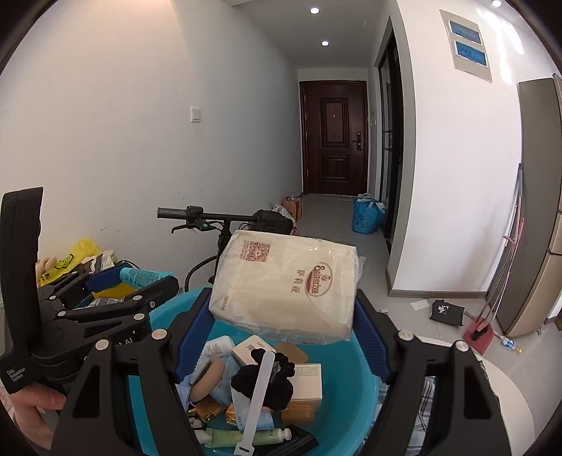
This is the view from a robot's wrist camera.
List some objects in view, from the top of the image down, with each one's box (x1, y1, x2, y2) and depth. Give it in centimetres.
1. blue trash bin: [352, 198, 385, 234], 237.5 cm
2. black bicycle: [157, 206, 293, 291], 66.2 cm
3. white cardboard box: [232, 335, 275, 367], 29.7 cm
4. black scrunchie: [231, 348, 295, 410], 18.9 cm
5. white cardboard box: [288, 363, 322, 411], 22.9 cm

